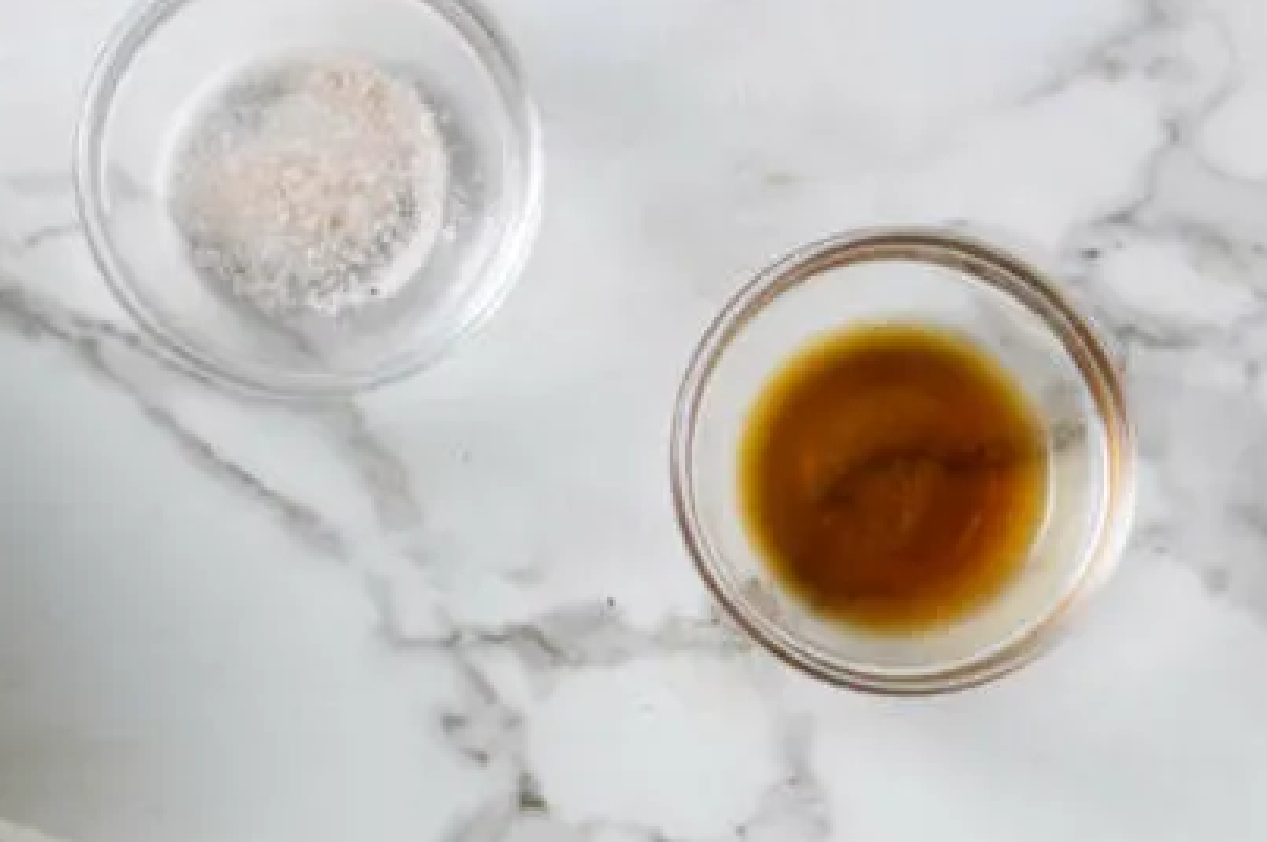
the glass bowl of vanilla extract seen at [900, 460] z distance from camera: 54.0cm
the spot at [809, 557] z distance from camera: 53.8cm
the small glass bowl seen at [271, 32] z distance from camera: 54.5cm
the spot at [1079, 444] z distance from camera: 54.0cm
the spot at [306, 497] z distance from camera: 53.5cm
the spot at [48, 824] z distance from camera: 53.5cm
